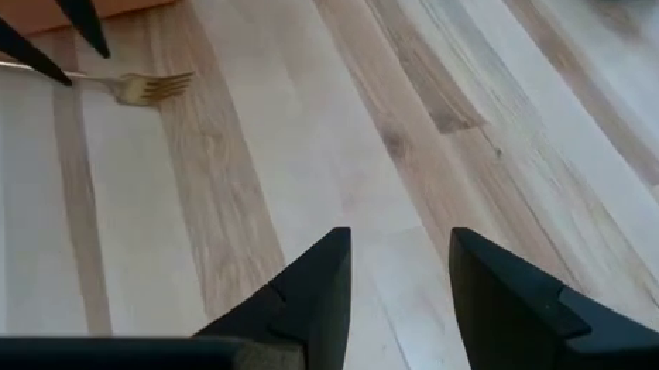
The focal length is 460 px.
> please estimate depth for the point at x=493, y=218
approx. 29.1 cm
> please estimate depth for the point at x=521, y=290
approx. 7.1 cm
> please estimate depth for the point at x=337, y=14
approx. 37.3 cm
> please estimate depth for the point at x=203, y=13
approx. 35.5 cm
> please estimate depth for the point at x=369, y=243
approx. 27.3 cm
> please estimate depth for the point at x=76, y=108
approx. 29.9 cm
